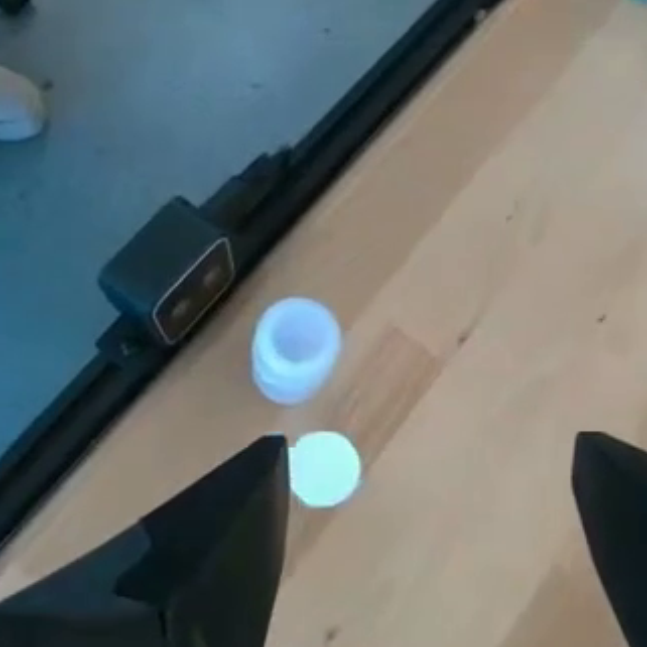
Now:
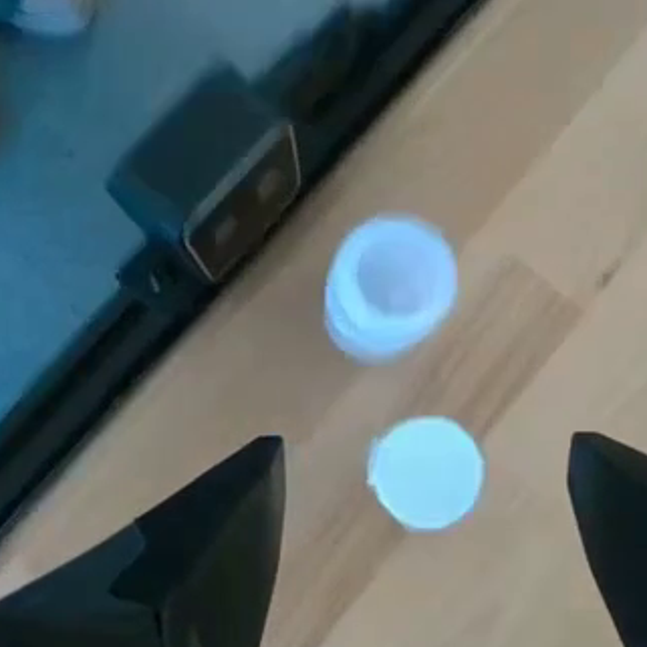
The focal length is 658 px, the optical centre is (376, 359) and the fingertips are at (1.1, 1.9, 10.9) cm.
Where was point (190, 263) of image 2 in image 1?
[154, 331]
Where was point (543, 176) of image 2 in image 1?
[414, 266]
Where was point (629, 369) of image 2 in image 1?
[482, 404]
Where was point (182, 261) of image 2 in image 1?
[148, 330]
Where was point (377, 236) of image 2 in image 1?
[287, 309]
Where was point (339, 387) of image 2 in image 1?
[265, 423]
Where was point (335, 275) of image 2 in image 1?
[258, 339]
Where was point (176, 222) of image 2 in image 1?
[148, 303]
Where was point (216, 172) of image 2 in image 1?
[177, 267]
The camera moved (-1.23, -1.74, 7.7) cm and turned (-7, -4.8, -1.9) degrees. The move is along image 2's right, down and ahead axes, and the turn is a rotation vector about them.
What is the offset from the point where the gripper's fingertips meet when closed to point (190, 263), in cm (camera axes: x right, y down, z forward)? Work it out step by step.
Match in image 1: (154, 331)
Lens distortion: small
Without the rotation = (154, 331) rotated by (7, 4.8, 1.9) degrees = (214, 245)
Disparity in x = 214 - 190 = 24 px
Pixels from centre = 214 - 376 = -162 px
Depth = (focal length * move right - pixels from centre * move ahead) / disparity = (658 * (-1.23) - (-162) * 7.7) / 24 = (-809.34 - (-1247.4)) / 24 = 438.06 / 24 = 18.3 cm
Right of the camera = (x - centre x) * depth / focal length = (190 - 376) * 18.3 / 658 = -5.2 cm
Down from the camera = (y - centre y) * depth / focal length = (263 - 359) * 18.3 / 658 = -2.7 cm
Offset = (right, down, depth) - fingertips = (-5.2, -2.7, 18.3) - (1.1, 1.9, 10.9) = (-6.3, -4.6, 7.4) cm
Is that point where the fingertips would close? no
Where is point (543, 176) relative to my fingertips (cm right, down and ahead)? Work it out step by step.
Match in image 1: (414, 266)
Lens distortion: small
Without the rotation = (414, 266) rotated by (7, 4.8, 1.9) degrees = (476, 183)
Disparity in x = 476 - 543 = -67 px
Pixels from centre = 476 - 376 = 100 px
Depth = (focal length * move right - pixels from centre * move ahead) / disparity = (658 * (-1.23) - 100 * 7.7) / (-67) = (-809.34 - 770) / (-67) = -1579.34 / (-67) = 23.6 cm
Right of the camera = (x - centre x) * depth / focal length = (543 - 376) * 23.6 / 658 = 6.0 cm
Down from the camera = (y - centre y) * depth / focal length = (176 - 359) * 23.6 / 658 = -6.6 cm
Offset = (right, down, depth) - fingertips = (6.0, -6.6, 23.6) - (1.1, 1.9, 10.9) = (4.9, -8.5, 12.7) cm
Is that point where the fingertips would close? no
